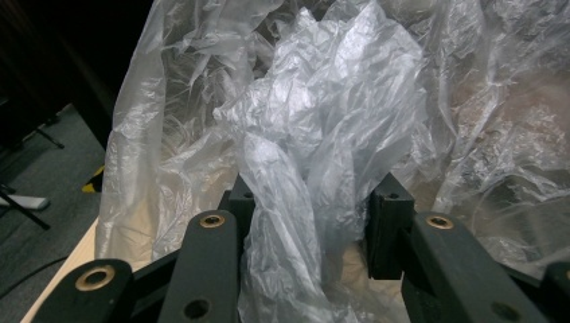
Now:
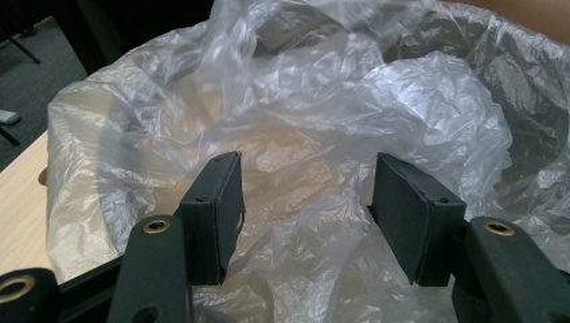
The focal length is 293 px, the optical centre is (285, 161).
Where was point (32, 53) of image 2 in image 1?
[57, 139]
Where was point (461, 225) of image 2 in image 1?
on the gripper
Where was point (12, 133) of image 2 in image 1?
[42, 218]
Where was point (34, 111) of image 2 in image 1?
[61, 193]
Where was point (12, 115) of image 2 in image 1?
[42, 200]
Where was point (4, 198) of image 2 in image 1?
hidden
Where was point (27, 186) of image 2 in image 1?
hidden
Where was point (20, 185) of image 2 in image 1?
hidden
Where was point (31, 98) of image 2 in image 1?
[58, 182]
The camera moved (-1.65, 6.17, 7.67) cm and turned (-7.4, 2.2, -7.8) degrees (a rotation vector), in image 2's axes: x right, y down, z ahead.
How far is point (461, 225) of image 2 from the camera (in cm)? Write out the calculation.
Match in image 1: it moves with the camera, so can't triangulate
Depth by eye ≈ 7.2 cm
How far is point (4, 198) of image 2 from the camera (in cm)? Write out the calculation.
Match in image 1: hidden, so can't triangulate
Depth by eye ≈ 40.2 cm
